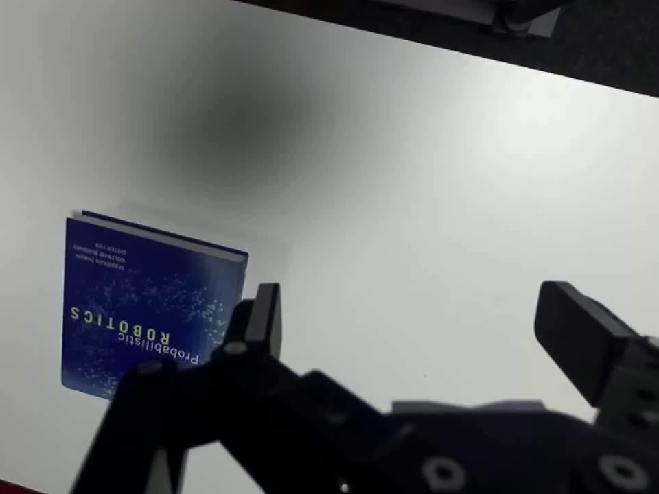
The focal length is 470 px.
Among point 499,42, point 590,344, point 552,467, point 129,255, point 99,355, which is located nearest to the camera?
point 552,467

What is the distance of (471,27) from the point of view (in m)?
1.146

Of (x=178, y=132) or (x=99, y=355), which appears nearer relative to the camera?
(x=178, y=132)

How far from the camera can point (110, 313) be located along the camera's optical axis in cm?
55.3

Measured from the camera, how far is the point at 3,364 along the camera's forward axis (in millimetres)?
641

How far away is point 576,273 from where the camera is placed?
0.504 m

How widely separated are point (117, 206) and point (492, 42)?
99.0 cm

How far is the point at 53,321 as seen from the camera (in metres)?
0.608

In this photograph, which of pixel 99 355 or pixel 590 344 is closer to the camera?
pixel 590 344

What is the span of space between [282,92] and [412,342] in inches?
12.41

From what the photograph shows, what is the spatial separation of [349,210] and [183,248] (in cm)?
18.7

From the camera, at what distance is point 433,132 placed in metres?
0.477

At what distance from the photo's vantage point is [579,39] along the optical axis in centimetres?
112.7

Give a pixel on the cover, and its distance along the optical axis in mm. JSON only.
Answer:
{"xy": [142, 294], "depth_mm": 539}

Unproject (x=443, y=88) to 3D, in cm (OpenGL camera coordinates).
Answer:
(11.1, 15.5, -46.3)

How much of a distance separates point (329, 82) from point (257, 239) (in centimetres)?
18.9

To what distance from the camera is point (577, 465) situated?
7.3 cm

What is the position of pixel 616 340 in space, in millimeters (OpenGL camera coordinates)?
(74, -24, -124)
